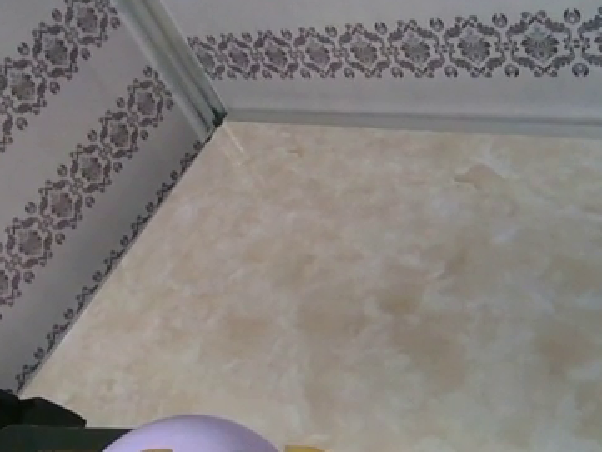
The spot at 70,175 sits 30.3 inches from the camera.
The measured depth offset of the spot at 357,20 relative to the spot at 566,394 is 8.5 inches.
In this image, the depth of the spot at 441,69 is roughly 26.6 inches.
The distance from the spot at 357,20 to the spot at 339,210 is 7.7 inches.
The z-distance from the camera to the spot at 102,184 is 31.8 inches.
